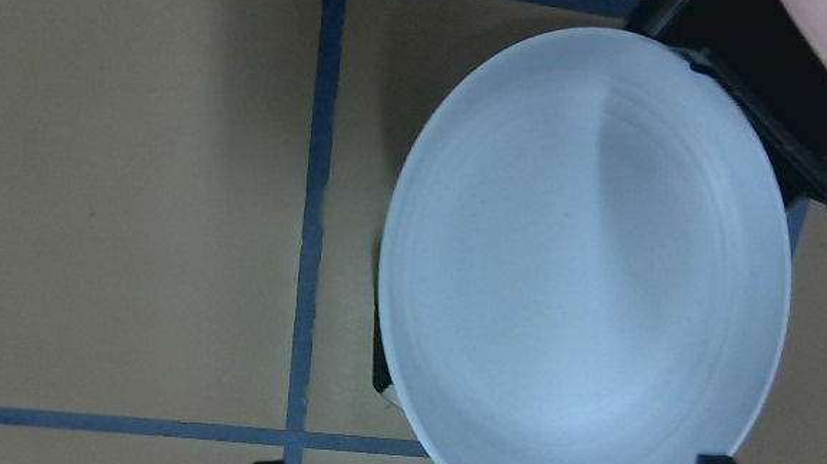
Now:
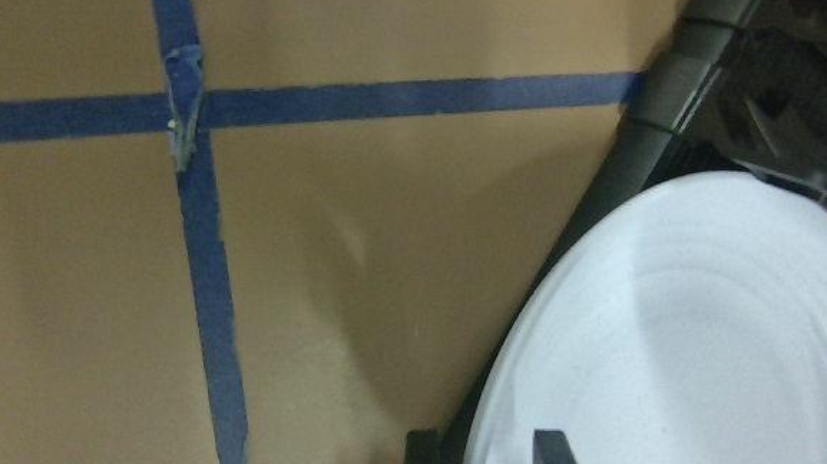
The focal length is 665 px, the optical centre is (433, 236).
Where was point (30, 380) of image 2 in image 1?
[211, 102]
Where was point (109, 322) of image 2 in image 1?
[263, 79]
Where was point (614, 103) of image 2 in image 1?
[621, 18]
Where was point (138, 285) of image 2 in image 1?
[285, 60]
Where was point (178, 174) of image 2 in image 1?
out of view
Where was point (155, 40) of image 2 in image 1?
out of view
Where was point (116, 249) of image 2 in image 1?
[278, 34]
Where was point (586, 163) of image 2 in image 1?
hidden
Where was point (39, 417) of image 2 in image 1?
[210, 128]
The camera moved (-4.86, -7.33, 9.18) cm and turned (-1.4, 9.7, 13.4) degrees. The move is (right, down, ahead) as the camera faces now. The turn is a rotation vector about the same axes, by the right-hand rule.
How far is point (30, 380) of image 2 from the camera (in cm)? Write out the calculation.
Match in image 1: (211, 102)
Lens distortion: small
Without the rotation = (211, 102) rotated by (1.4, -9.7, -13.4) degrees = (46, 147)
Parallax in y = 147 - 380 = -233 px
Pixels from centre = 147 - 236 = -89 px
Depth = (focal length * move down - pixels from centre * move ahead) / parallax = (665 * (-7.33) - (-89) * 9.18) / (-233) = (-4874.45 - (-817.02)) / (-233) = -4057.43 / (-233) = 17.4 cm
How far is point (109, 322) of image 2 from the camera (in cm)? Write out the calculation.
Match in image 1: (263, 79)
Lens distortion: small
Without the rotation = (263, 79) rotated by (1.4, -9.7, -13.4) degrees = (99, 112)
Parallax in y = 112 - 322 = -210 px
Pixels from centre = 112 - 236 = -124 px
Depth = (focal length * move down - pixels from centre * move ahead) / parallax = (665 * (-7.33) - (-124) * 9.18) / (-210) = (-4874.45 - (-1138.32)) / (-210) = -3736.13 / (-210) = 17.8 cm
